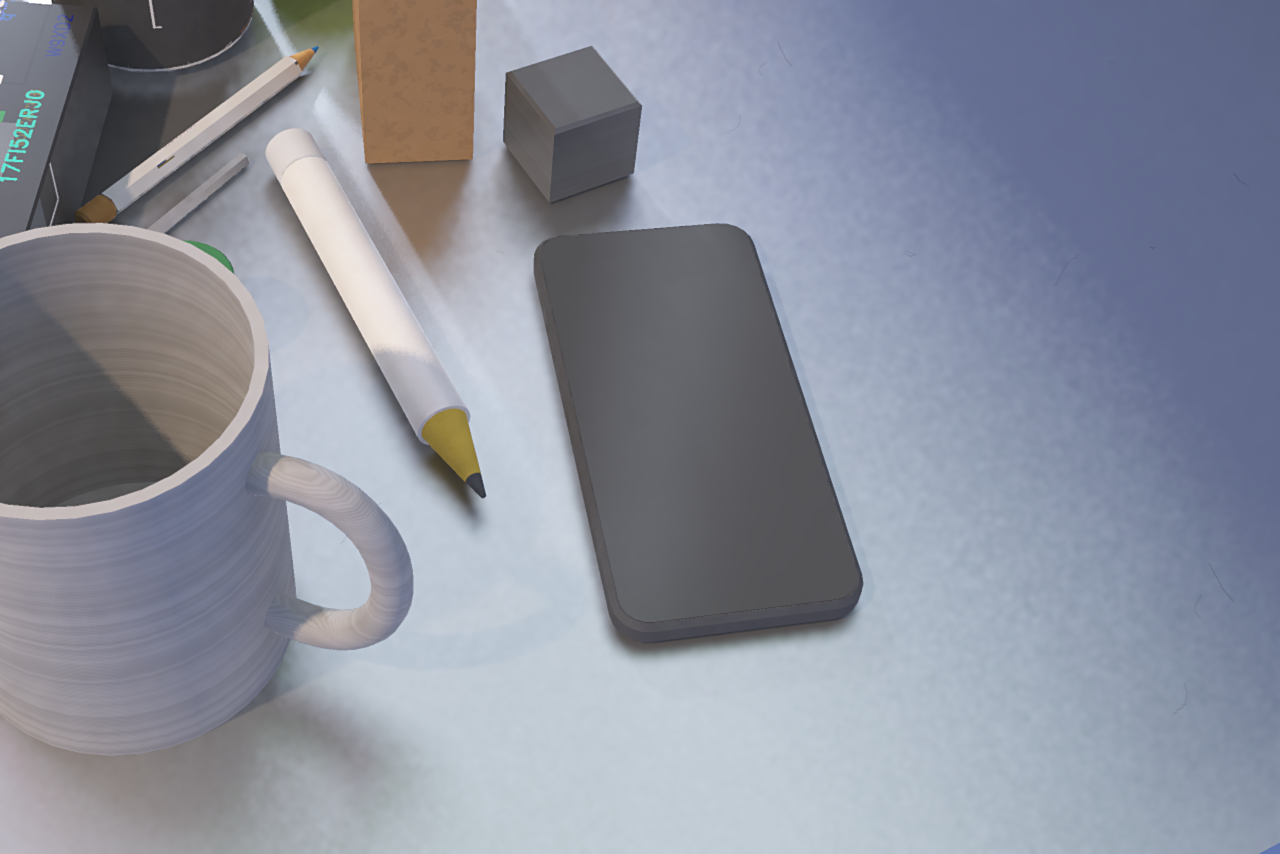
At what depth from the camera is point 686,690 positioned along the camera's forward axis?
46.0cm

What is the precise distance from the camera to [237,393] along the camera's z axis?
431mm

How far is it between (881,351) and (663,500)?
96mm

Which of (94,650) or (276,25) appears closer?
(94,650)

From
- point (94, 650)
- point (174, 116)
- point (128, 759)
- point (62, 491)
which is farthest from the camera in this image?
point (174, 116)

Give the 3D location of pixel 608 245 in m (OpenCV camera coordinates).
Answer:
(-0.010, -0.056, 0.545)

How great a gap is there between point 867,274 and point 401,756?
22.0 cm

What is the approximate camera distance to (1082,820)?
1.468ft

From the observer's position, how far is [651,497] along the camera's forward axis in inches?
19.19

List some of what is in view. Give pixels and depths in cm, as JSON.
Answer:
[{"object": "phone", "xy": [691, 435], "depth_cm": 50.2}, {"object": "marker", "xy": [376, 303], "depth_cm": 51.2}]

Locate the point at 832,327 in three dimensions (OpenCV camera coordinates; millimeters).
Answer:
(59, -31, 544)

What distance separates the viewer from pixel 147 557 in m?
0.375

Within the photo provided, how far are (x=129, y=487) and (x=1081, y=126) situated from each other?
1.126ft

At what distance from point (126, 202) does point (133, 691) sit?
18.9 cm

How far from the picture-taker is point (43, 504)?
0.469 metres

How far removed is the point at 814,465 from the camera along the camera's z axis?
49.9 cm

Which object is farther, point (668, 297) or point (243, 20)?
point (243, 20)

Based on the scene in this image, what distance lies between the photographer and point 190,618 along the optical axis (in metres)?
0.400
